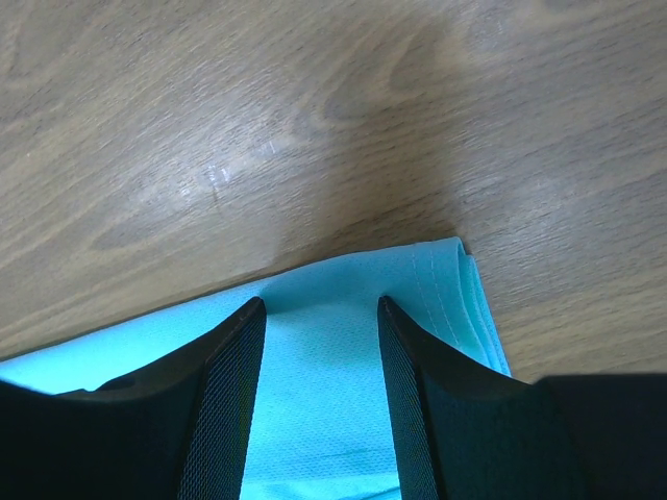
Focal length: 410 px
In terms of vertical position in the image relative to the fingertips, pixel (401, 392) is further down.
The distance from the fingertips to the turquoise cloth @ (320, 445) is 3.1 inches.
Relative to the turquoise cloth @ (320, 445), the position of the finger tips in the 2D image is higher.
